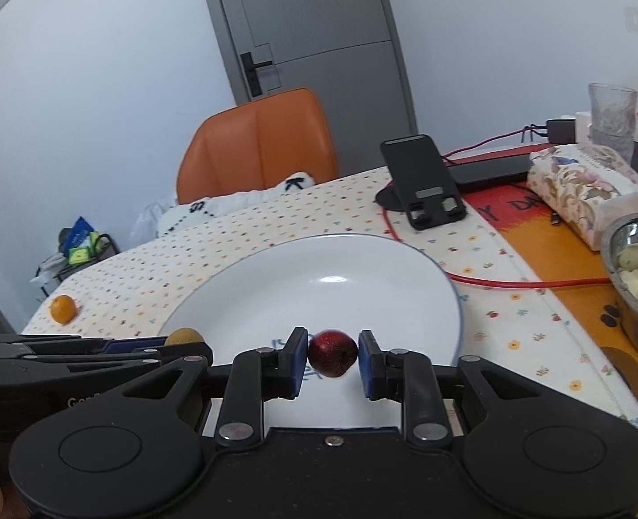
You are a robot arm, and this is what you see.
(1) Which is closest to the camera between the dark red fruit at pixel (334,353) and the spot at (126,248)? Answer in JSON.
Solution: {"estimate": "dark red fruit at pixel (334,353)"}
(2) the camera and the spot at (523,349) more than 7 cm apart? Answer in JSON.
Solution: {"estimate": true}
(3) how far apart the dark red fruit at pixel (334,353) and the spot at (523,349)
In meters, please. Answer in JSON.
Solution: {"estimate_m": 0.127}
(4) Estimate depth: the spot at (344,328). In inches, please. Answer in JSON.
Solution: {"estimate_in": 8.9}
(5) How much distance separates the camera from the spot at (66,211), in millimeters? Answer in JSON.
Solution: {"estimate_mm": 1615}
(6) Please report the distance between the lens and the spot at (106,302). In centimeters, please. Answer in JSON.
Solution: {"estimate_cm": 38.5}
